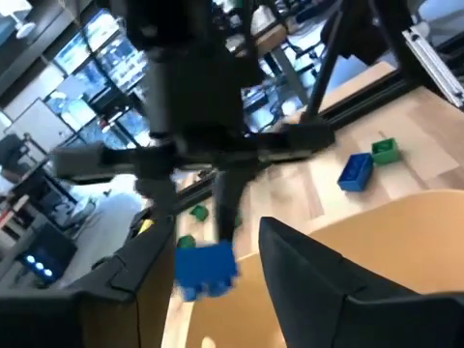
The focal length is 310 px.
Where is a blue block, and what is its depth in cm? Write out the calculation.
Position in the image: (355, 177)
Edge pixels: (345, 166), (369, 178)
Apparent size = √((369 - 345)² + (178 - 166)²) = 27 px
Actual size ≈ 4.0 cm
Depth = focal length × actual size / apparent size = 310 × 4.0 / 27 = 45.9 cm
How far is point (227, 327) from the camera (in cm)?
34.8
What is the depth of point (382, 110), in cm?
58.2
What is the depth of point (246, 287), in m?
0.350
